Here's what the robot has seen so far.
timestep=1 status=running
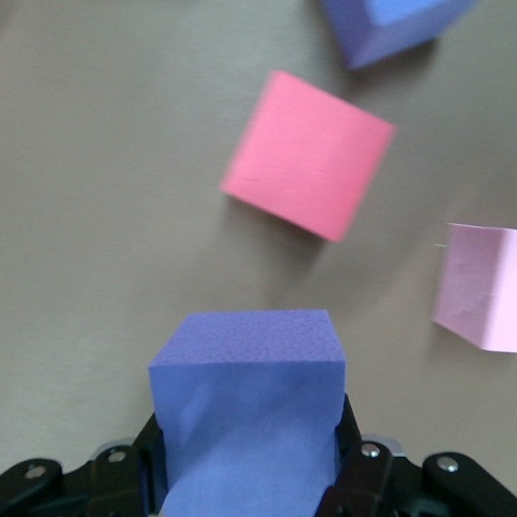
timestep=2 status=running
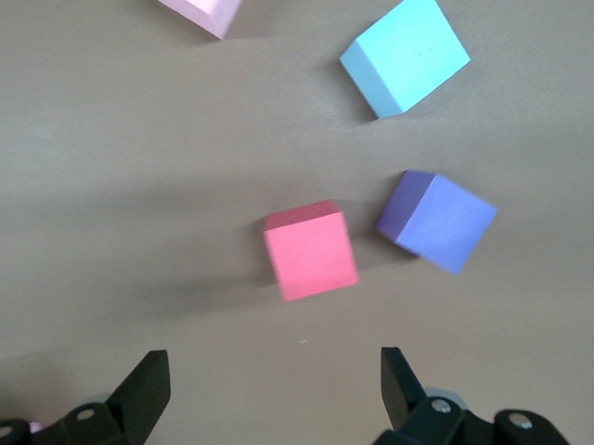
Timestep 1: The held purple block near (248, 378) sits 12.6 cm from the camera.
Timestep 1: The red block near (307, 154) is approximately 6.1 cm in width.
